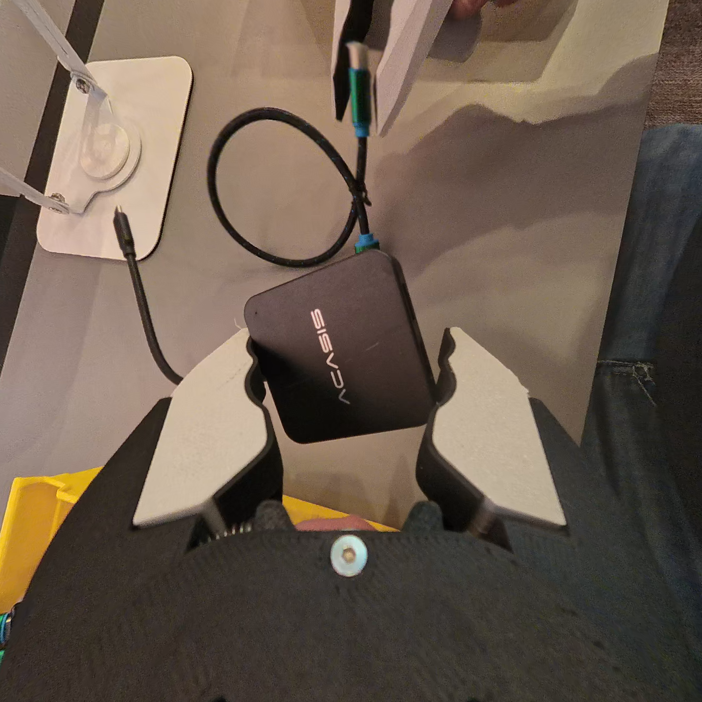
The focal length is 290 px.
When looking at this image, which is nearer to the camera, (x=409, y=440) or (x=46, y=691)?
(x=46, y=691)

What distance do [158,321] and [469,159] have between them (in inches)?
12.82

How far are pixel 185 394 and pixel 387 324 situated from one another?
66mm

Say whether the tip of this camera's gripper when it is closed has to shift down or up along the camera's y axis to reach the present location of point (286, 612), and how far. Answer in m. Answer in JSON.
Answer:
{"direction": "down", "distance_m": 0.049}

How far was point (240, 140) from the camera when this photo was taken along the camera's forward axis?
295 mm

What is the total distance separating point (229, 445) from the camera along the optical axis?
0.07 metres

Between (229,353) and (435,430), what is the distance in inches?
2.91

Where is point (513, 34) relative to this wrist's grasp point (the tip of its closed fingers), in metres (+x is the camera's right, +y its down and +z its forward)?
(0.136, -0.255, 0.104)

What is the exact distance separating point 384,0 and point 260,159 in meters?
0.16

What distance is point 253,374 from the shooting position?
97mm

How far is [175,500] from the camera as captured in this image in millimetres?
61

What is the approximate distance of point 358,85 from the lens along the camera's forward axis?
16.4 centimetres

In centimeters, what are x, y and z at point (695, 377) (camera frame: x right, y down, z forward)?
(22.8, 1.7, 19.5)

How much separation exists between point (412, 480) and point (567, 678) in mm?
207

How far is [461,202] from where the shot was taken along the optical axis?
0.803 feet

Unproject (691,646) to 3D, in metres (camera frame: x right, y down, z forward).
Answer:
(0.220, 0.191, 0.190)

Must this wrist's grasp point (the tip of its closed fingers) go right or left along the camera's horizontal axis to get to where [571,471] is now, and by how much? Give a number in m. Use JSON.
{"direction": "right", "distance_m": 0.049}

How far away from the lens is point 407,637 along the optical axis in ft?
0.13

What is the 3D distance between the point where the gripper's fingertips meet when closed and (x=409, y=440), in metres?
0.13

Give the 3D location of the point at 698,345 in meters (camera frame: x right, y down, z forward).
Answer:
(0.233, -0.004, 0.198)

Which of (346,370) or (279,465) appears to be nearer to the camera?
(279,465)

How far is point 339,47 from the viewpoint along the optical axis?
0.17 metres

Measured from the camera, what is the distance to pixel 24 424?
0.32 m

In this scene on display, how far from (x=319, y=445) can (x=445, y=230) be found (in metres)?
0.21

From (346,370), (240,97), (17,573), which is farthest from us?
(240,97)

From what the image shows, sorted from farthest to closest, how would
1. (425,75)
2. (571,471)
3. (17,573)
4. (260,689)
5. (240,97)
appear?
1. (240,97)
2. (425,75)
3. (17,573)
4. (571,471)
5. (260,689)

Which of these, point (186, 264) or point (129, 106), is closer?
point (186, 264)
